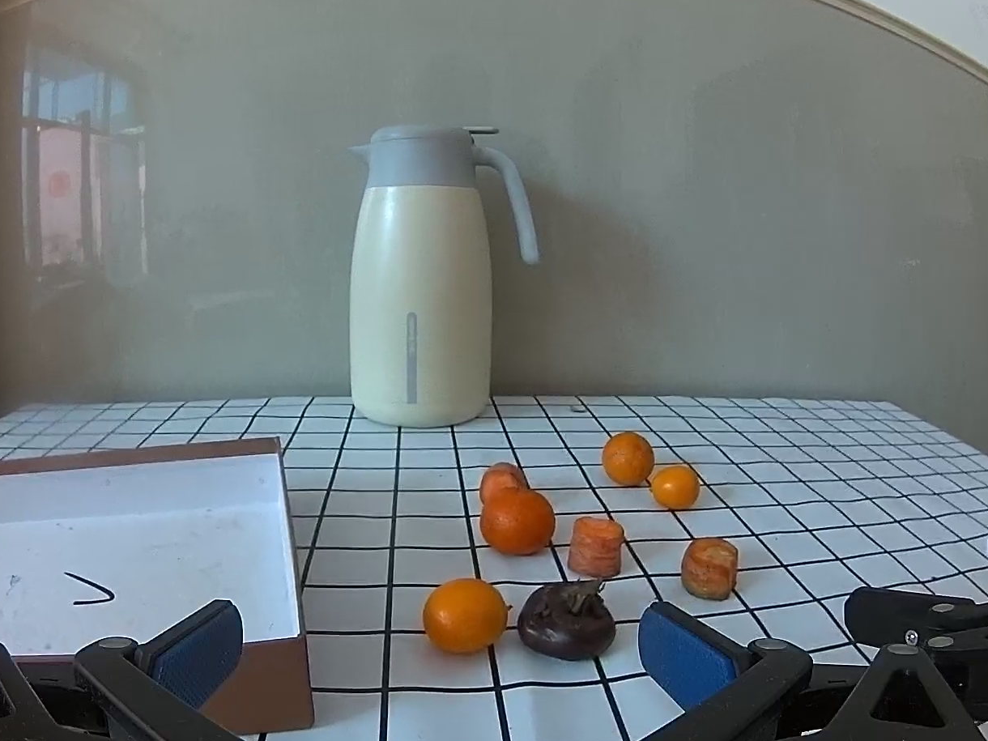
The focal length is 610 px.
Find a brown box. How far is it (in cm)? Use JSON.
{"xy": [55, 550], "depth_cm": 32.5}
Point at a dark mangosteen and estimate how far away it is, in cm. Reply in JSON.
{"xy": [565, 619], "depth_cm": 26.0}
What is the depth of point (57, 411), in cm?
60.6
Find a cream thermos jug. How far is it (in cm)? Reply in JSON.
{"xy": [423, 283], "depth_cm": 50.6}
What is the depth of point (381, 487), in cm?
43.9
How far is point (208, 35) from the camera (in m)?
0.518
